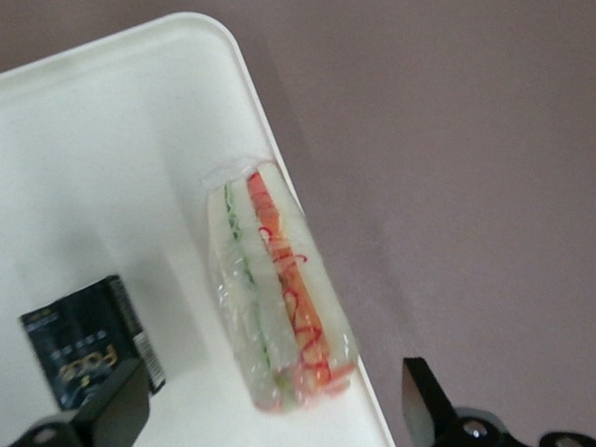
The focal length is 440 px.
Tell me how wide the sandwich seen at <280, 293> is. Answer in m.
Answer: 0.066 meters
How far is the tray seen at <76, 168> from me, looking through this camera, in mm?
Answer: 282 millimeters
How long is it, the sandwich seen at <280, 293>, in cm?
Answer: 14.2 centimeters
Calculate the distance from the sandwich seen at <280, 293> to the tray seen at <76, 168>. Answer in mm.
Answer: 158 millimeters
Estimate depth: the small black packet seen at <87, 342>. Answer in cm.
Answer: 24.7 centimeters
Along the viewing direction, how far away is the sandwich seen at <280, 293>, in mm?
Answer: 245 millimeters
